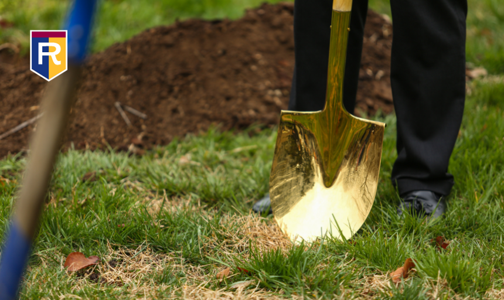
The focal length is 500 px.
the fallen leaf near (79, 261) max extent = 7 cm.
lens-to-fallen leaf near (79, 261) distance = 96 cm.
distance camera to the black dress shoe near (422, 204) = 109 cm.
